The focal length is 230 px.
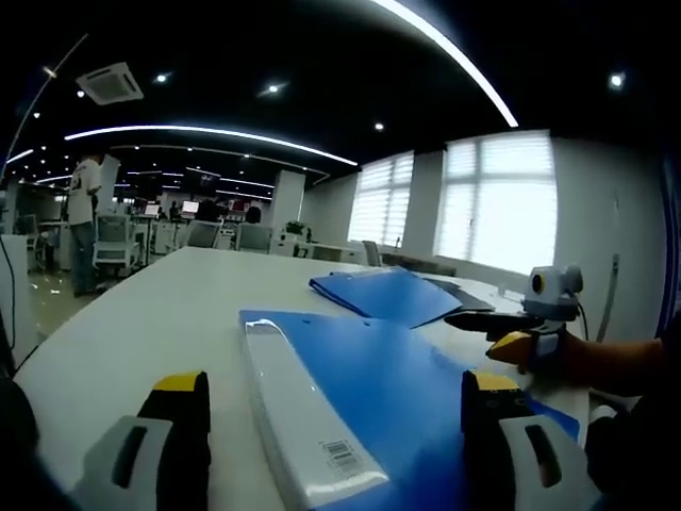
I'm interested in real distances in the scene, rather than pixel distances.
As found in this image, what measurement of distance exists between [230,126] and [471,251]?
178.74 inches

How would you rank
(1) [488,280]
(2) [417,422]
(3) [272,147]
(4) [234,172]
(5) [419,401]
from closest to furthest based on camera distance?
(2) [417,422], (5) [419,401], (1) [488,280], (3) [272,147], (4) [234,172]

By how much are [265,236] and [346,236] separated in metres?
2.727

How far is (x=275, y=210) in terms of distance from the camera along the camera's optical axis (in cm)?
567.3

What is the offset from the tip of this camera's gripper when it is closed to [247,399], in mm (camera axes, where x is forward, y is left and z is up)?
(3, 60, -39)

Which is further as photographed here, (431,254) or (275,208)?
(275,208)

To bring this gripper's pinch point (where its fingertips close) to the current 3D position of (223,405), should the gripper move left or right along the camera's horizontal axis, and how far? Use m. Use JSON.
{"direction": "left", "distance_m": 0.073}

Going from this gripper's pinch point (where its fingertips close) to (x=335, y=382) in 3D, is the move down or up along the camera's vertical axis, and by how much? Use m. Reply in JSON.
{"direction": "down", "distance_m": 0.035}

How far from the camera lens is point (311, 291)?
1.555 feet

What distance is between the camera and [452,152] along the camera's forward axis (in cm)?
272.2

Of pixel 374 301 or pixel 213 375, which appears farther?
pixel 374 301

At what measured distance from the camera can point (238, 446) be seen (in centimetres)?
8.6

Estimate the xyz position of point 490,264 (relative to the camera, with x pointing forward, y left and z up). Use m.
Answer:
(2.226, -1.796, 0.067)

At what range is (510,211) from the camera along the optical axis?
1.982m

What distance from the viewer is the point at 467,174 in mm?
2515

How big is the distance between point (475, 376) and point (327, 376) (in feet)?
0.371

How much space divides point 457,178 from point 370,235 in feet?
6.896

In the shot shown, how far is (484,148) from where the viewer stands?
2.224m

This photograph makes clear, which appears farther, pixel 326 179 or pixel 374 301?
pixel 326 179

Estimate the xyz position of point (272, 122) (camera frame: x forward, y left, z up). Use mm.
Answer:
(3368, 1205, 2710)

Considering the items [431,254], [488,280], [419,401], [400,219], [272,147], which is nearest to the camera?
[419,401]

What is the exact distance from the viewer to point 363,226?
4.662 metres

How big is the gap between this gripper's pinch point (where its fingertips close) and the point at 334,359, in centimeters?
7.4

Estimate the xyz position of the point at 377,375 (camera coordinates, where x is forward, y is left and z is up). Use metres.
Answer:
(0.177, -0.033, -0.090)

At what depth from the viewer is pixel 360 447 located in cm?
8.3

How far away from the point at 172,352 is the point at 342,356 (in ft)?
0.518

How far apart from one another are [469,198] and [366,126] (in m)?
2.134
